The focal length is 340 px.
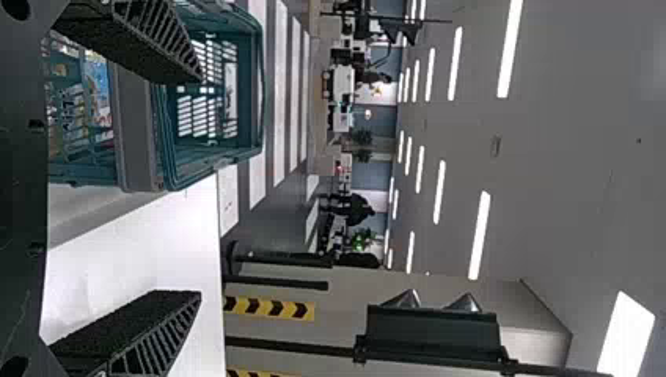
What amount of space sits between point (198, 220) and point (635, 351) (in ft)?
8.178

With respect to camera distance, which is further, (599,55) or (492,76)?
(492,76)

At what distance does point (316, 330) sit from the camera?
2.712m

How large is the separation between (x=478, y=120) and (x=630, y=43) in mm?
2722

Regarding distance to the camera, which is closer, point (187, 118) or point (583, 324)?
point (187, 118)

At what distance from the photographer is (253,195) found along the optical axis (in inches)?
138.66

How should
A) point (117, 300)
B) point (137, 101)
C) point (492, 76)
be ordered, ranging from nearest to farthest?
point (137, 101) → point (117, 300) → point (492, 76)

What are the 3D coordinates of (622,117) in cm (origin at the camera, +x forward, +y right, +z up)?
(214.5, 184.2, 44.6)

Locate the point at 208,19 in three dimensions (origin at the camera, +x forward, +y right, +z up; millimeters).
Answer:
(461, -170, 228)

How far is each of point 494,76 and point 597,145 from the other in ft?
7.602

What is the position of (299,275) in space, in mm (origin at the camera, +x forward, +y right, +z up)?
(3318, -330, -865)

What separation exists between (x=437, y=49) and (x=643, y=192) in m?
6.676

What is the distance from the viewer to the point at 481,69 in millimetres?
4867

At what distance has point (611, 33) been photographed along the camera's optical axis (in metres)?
2.297

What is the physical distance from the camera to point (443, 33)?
24.210ft

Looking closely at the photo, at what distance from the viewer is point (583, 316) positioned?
7.794 feet

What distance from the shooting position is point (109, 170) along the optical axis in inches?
11.52

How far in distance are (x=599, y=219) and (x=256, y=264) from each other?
2813mm

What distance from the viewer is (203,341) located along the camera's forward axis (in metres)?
0.761

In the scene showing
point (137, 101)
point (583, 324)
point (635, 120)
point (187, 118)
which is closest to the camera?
point (137, 101)

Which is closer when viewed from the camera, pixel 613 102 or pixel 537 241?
pixel 613 102

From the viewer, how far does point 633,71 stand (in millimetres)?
2087

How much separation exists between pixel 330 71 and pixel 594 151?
19.360 feet
